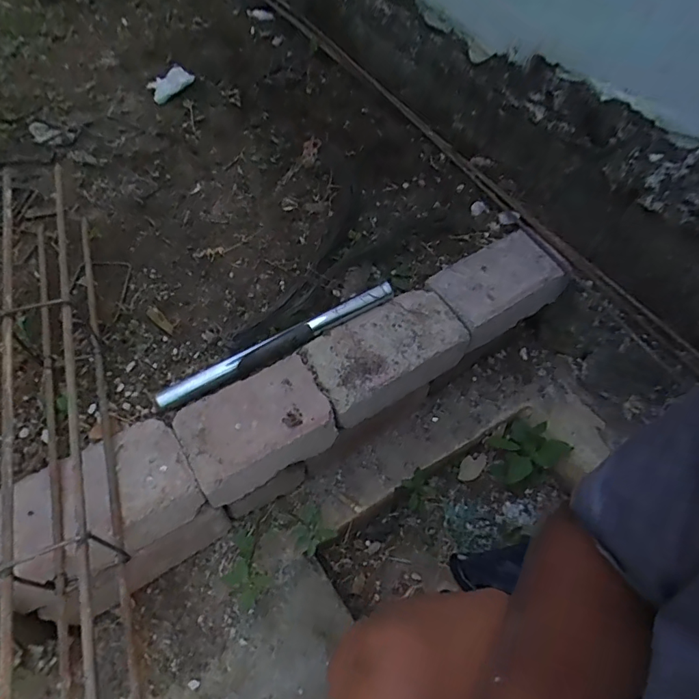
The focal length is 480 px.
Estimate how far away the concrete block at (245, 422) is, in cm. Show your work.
Edges: (190, 467), (327, 398)
Physical size: about 18.9 cm
Apparent size = sqrt((327 - 190)^2 + (467 - 398)^2) = 153 px
Depth = focal length * physical size / apparent size = 480 * 18.9 / 153 = 59.3 cm
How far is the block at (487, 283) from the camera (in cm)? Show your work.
Edges: (454, 313), (547, 254)
Physical size: about 16.3 cm
Apparent size = sqrt((547 - 454)^2 + (313 - 254)^2) = 110 px
Depth = focal length * physical size / apparent size = 480 * 16.3 / 110 = 71.1 cm
